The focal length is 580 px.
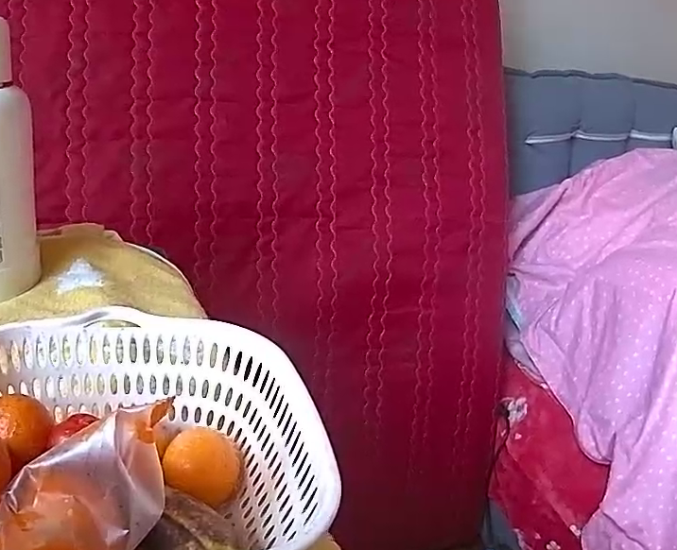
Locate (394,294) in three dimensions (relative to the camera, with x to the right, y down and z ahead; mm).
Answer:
(101, 33, 1039)

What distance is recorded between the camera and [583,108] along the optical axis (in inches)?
57.00

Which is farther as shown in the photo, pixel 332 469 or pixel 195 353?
pixel 195 353

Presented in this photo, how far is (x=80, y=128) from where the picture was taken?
2.701 feet

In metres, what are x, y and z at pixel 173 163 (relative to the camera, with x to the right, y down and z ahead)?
(-0.252, -0.183, 0.884)

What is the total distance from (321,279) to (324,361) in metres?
0.143

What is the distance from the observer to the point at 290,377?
0.855ft

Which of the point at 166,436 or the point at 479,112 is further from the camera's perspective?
the point at 479,112

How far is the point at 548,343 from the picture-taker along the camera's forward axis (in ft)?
3.740

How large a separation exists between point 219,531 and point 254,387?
0.095 meters

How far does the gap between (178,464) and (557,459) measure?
958 millimetres

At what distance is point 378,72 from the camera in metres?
1.005

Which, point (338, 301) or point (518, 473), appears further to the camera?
point (518, 473)

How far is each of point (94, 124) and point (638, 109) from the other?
149.2 cm

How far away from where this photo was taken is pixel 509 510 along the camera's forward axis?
43.48 inches

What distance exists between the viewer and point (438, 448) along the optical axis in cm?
111.7

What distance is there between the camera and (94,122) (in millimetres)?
830

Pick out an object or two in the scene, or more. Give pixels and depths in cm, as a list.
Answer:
- white perforated basket (240, 367): 28.9 cm
- brown fruit (193, 523): 20.0 cm
